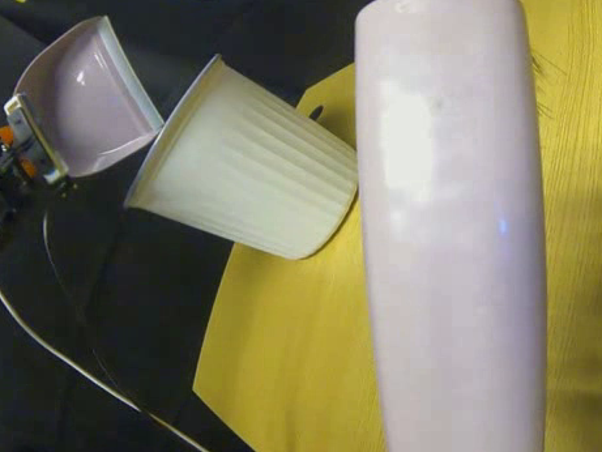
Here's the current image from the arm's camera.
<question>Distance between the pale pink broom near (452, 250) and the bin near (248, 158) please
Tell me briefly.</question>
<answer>Around 39.6 cm, point to point.</answer>
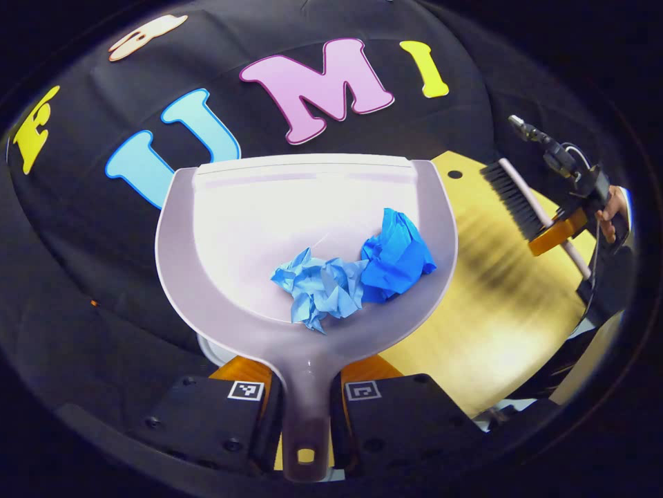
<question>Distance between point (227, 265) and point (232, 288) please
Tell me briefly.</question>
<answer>Around 1.5 cm, point to point.</answer>
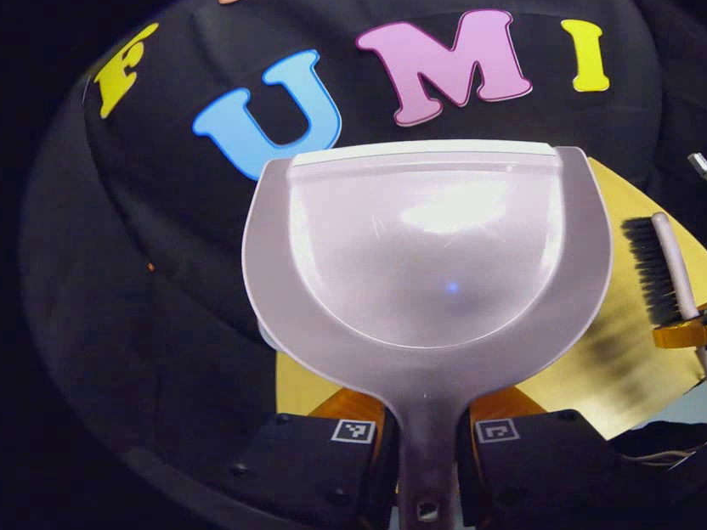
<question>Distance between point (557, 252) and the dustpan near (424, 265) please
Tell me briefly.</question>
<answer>Around 6.7 cm, point to point.</answer>
